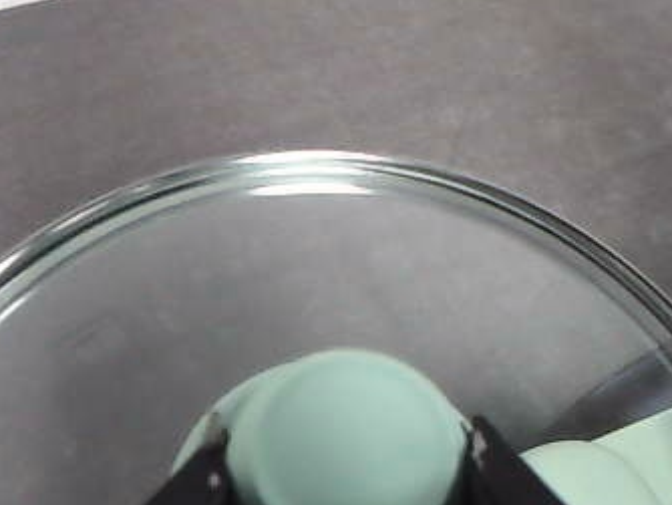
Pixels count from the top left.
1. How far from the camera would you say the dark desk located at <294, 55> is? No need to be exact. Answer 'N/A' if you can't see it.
Close to 0.53 meters.
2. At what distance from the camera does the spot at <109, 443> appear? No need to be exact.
Looks like 0.17 meters.
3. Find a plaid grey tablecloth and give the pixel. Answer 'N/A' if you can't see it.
N/A
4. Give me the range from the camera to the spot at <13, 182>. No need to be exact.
About 0.47 meters from the camera.
